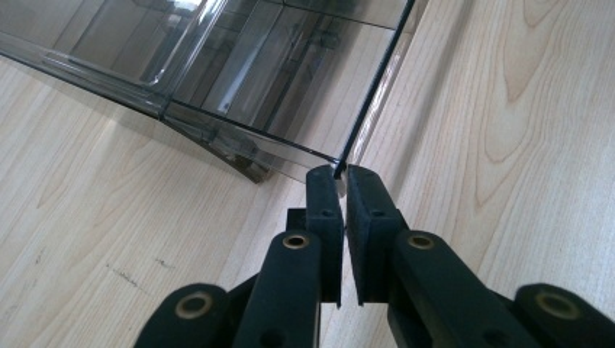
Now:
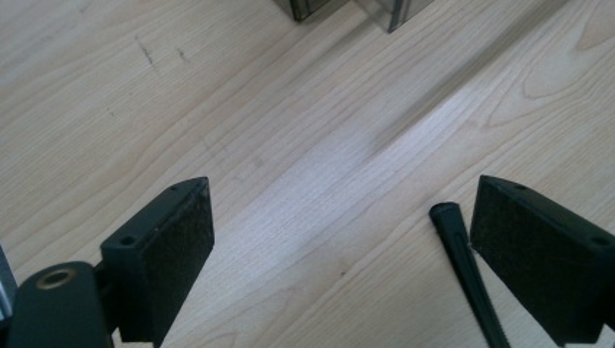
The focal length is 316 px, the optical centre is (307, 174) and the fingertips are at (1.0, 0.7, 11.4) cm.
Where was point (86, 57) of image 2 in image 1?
[65, 309]
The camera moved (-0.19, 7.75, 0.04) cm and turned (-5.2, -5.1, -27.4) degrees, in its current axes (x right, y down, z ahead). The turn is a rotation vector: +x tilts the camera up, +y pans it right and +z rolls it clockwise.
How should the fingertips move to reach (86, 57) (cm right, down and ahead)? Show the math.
In image 1: (65, 309)
Lens distortion: small
Without the rotation = (65, 309) rotated by (5.2, 5.1, 27.4) degrees = (85, 161)
Shift in y = 161 - 57 = 104 px
Pixels from centre = 161 - 174 = -13 px
Depth = (focal length * move down - pixels from centre * move ahead) / shift = (316 * 7.75 - (-13) * 0.04) / 104 = (2449 - (-0.52)) / 104 = 2449.52 / 104 = 23.6 cm
Right of the camera ≈ -16.8 cm
Down from the camera ≈ -8.8 cm
Offset = (right, down, depth) - fingertips = (-16.8, -8.8, 23.6) - (1.0, 0.7, 11.4) = (-17.8, -9.5, 12.2) cm
Between the fingers? no
